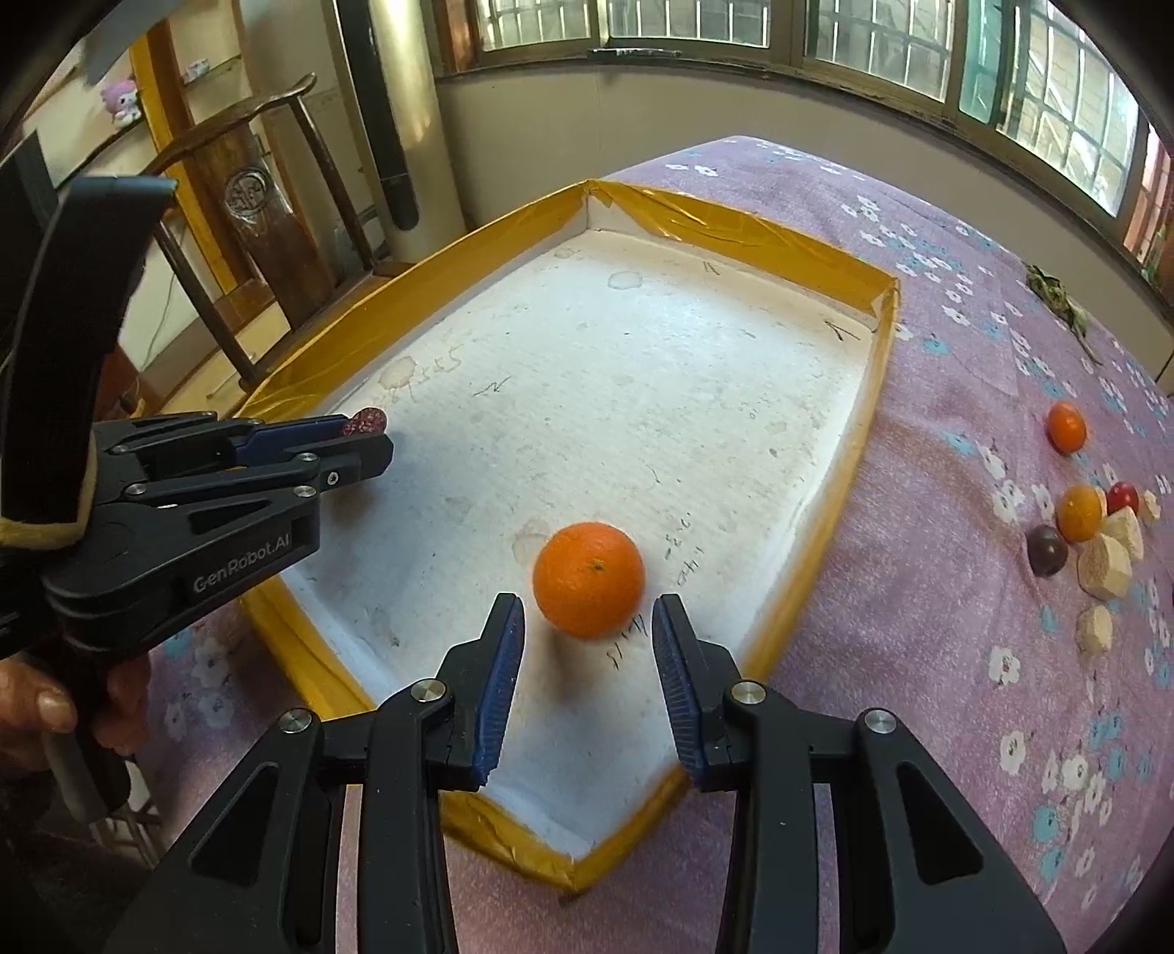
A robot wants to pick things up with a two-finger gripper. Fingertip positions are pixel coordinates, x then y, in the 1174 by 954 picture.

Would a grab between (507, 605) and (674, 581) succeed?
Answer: Yes

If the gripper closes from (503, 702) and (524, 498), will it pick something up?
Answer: No

